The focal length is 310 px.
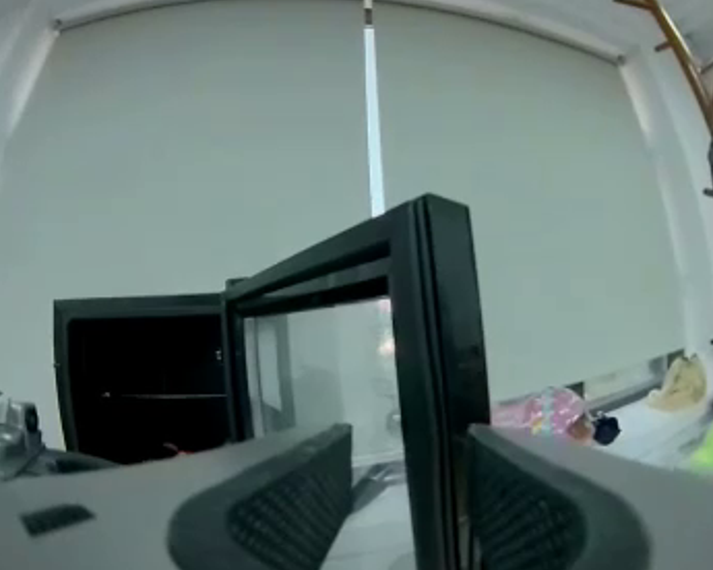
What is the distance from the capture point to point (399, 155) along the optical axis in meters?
1.160

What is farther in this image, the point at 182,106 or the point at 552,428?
the point at 182,106

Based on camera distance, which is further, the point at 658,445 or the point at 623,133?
the point at 623,133

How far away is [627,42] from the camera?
1.270 m

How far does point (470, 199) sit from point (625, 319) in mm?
997

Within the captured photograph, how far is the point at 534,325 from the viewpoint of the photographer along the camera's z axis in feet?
3.713

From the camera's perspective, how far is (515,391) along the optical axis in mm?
1100

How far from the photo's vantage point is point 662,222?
1272mm

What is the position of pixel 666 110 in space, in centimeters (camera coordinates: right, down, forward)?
(185.1, -107.9, 116.6)

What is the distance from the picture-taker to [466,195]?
3.822 ft

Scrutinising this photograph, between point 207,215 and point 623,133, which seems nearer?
point 207,215

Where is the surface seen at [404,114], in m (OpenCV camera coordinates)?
(0.180, -0.711, 1.183)

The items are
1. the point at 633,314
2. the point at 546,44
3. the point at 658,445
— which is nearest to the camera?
the point at 658,445

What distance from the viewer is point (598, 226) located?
1.216m

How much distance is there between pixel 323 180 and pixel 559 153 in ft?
3.721

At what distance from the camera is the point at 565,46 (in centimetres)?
135.2

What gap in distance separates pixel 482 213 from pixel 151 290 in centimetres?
126.7

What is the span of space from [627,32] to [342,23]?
192.9cm

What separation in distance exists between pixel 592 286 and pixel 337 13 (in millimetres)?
1789

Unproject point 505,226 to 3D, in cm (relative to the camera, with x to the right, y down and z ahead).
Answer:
(60.5, -24.2, 116.6)

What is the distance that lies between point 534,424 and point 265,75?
1714 millimetres

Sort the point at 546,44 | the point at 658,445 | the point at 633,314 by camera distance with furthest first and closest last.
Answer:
the point at 546,44
the point at 633,314
the point at 658,445

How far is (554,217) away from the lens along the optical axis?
1.195 meters
